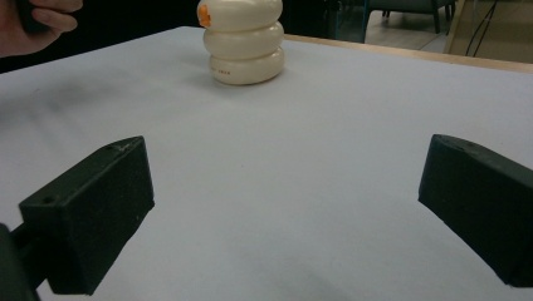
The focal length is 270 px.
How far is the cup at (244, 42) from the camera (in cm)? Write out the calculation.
Physical size ≈ 9.3 cm
Opposite edges: (204, 42), (280, 42)
Apparent size = 280 - 204 = 76 px
Distance from the camera = focal length * physical size / apparent size = 270 * 9.3 / 76 = 33.0 cm
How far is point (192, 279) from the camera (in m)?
0.14
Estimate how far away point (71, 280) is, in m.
0.06
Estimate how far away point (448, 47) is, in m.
1.33
